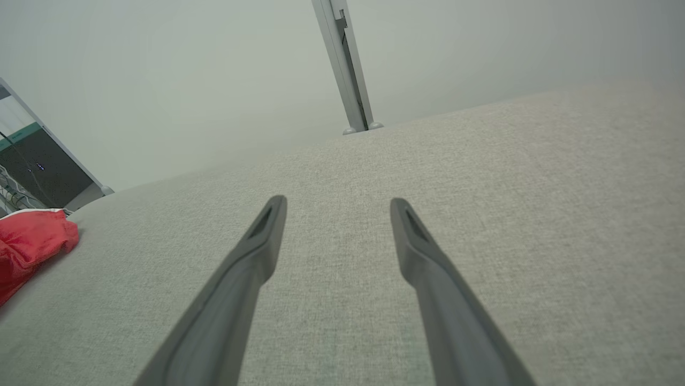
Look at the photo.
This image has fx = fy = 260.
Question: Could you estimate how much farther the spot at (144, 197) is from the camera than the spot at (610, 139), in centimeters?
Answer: 21.5 cm.

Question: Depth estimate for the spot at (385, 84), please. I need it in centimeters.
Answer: 61.5 cm.

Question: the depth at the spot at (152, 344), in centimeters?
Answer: 19.3 cm.

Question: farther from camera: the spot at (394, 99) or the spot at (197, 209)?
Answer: The spot at (394, 99).

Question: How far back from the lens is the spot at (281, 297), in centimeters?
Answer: 19.2 cm.

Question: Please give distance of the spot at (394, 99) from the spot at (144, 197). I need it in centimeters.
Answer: 55.2 cm.

